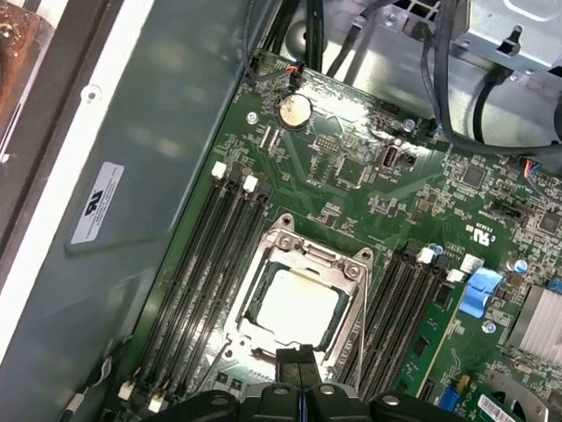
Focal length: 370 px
Where in the image do you see the silver cpu cover, and how far from the camera (in inches)?
(313, 257), 9.2 inches

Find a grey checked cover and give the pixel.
Not in view.

